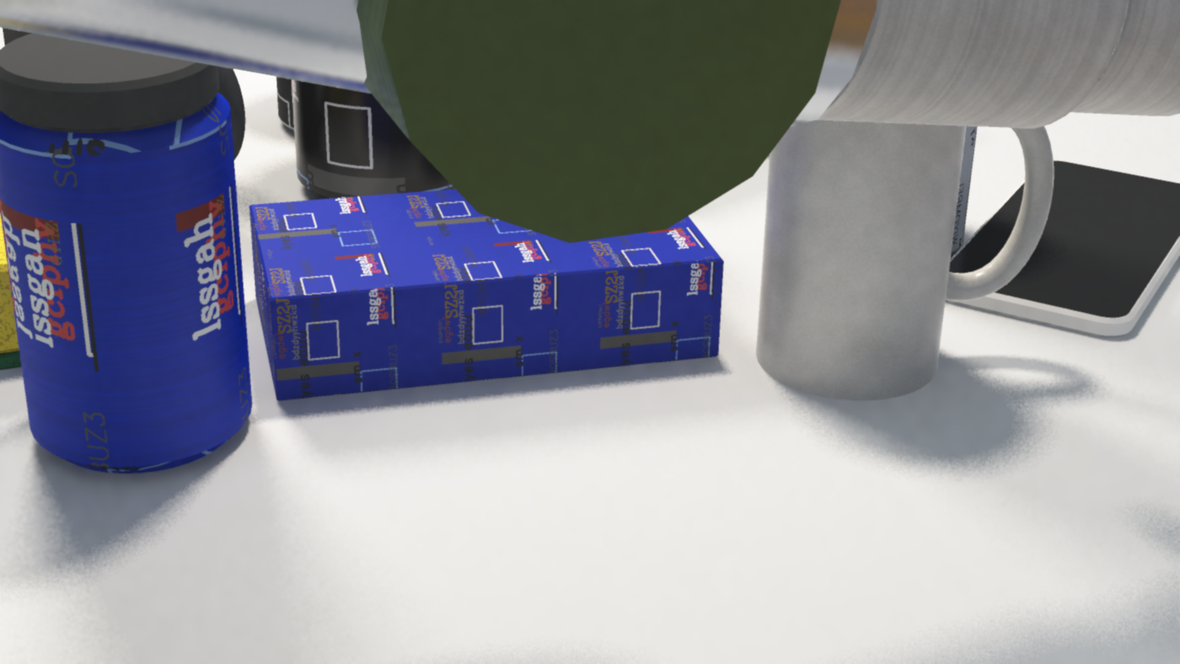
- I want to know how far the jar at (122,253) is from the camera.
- About 525 millimeters from the camera.
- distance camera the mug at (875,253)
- The depth is 593 millimeters.
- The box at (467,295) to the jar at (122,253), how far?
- Best guess: 128 millimeters.
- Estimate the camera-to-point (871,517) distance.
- It's 549 millimeters away.
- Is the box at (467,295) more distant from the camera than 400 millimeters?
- yes
